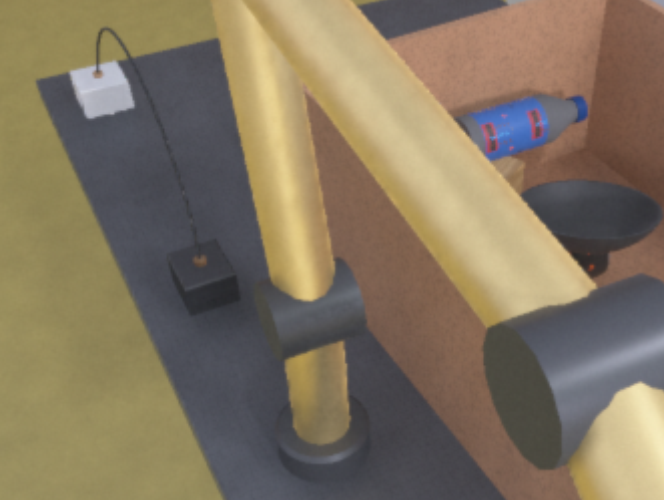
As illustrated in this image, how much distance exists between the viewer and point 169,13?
2874mm

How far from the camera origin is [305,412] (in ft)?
2.509

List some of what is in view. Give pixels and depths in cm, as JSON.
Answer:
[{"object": "bowl", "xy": [594, 213], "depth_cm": 94.3}, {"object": "bottle", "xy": [522, 123], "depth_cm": 98.9}]

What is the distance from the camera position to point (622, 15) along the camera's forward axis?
1017 millimetres

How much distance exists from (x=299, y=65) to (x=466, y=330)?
0.304m

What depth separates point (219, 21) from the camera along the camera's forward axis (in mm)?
610

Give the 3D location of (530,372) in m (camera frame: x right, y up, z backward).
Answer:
(0.076, -0.047, -0.349)

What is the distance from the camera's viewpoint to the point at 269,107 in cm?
62.4

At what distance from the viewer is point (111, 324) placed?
186.2cm

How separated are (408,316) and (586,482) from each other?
49.3cm

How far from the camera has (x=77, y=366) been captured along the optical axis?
1.780m

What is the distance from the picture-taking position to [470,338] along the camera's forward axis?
728 mm

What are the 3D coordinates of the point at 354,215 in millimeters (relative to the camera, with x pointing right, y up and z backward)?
(21, 31, -869)
